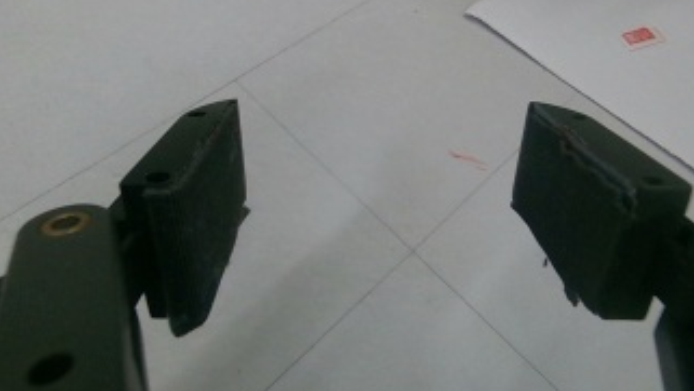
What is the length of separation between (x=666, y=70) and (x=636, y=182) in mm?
158

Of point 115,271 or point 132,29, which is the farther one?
point 132,29

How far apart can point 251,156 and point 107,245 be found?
95mm

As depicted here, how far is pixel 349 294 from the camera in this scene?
0.141 m

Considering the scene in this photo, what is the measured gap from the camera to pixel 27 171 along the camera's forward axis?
0.152 metres

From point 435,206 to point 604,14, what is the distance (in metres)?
0.134

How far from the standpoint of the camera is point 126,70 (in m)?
0.174

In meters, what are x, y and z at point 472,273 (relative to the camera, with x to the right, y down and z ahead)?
(0.039, 0.024, 0.147)

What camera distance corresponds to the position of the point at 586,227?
0.085 metres

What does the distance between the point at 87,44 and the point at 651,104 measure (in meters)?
0.224

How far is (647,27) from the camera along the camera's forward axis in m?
0.207

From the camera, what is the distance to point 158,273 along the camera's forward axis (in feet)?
0.256

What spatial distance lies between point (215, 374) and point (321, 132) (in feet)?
0.280

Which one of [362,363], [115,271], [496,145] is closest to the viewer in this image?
[115,271]

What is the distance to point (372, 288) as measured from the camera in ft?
0.466

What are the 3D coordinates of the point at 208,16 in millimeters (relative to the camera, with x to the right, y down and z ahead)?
(-57, -74, 191)

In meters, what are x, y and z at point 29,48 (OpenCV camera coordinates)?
(-0.121, -0.056, 0.176)

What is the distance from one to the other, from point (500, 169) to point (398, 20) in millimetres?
80

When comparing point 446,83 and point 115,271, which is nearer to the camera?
point 115,271

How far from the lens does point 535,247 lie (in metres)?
0.153

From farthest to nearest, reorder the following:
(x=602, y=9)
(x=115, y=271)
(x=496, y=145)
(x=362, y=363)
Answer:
(x=602, y=9) → (x=496, y=145) → (x=362, y=363) → (x=115, y=271)

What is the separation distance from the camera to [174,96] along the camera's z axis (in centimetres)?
17.1

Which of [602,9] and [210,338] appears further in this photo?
[602,9]
